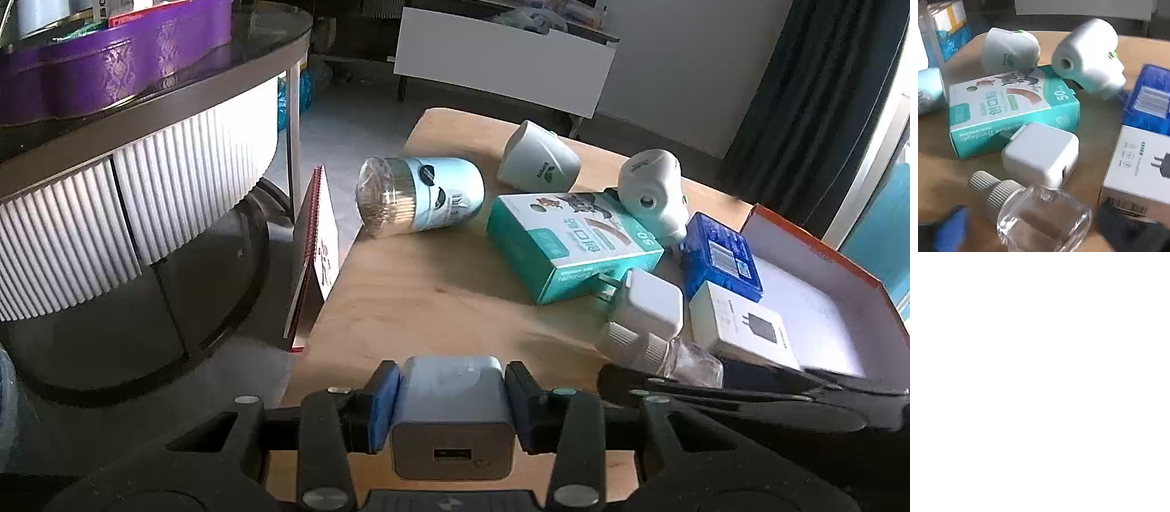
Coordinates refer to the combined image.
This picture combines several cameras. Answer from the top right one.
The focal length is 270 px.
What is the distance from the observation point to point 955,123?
17.7 cm

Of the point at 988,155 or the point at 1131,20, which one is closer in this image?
the point at 988,155

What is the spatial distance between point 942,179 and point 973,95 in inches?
2.62

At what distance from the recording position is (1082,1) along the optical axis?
3.336ft

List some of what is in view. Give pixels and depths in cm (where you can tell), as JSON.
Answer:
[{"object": "blue box", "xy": [1160, 102], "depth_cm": 18.0}, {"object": "white plug adapter", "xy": [1040, 154], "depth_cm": 14.9}, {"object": "white charger box", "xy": [1162, 176], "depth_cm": 13.5}, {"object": "teal bandage box", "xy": [1010, 109], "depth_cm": 18.1}, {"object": "clear glass bottle", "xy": [1042, 229]}]

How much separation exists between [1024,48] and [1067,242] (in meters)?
0.195

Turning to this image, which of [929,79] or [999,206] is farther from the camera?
[929,79]

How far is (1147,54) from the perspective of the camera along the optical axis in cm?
30.5

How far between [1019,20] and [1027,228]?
4.920 ft

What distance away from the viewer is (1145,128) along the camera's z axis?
17.7 cm

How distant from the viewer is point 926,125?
21.9 centimetres

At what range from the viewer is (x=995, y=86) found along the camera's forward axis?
20.4 cm

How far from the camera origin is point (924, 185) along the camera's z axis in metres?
0.169

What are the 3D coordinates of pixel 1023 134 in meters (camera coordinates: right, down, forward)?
(-0.012, 0.005, 0.162)

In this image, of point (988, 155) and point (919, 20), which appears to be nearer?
point (988, 155)

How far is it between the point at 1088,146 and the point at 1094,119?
0.107 ft

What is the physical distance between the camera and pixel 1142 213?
13.6 centimetres

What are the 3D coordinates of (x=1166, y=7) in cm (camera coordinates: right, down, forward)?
(70.3, -68.9, 131.3)
